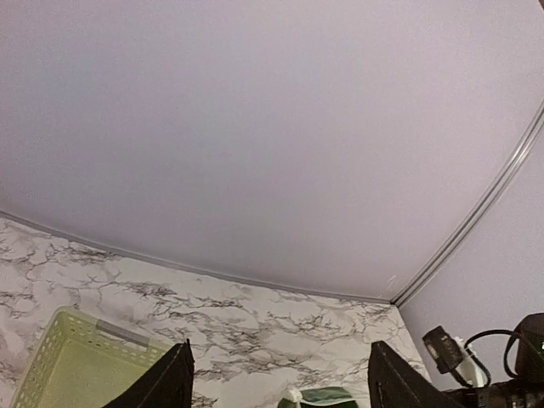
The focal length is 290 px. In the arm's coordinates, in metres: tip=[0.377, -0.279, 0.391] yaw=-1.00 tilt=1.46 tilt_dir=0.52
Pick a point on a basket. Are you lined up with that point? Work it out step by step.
Basket: pixel (87, 359)
Spot straight below the gripper: below the picture
Gap right in the picture ≈ -0.142 m
Gap up in the picture ≈ 0.115 m
Picture right, in the arm's axes = (cos(yaw), sin(yaw)) = (cos(-1.00), sin(-1.00)) = (0.540, -0.841)
Picture up, in the arm's axes = (-sin(yaw), cos(yaw)) = (0.841, 0.540)
Move = gap right * picture right + gap up * picture up = -0.142 * (0.540, -0.841) + 0.115 * (0.841, 0.540) = (0.020, 0.182) m
Target = tip + move = (0.377, -0.279) + (0.020, 0.182) = (0.397, -0.097) m
Length of the move = sqrt(0.020^2 + 0.182^2) = 0.183 m
Lined up (within 0.02 m)? 0.183 >= 0.02, so no
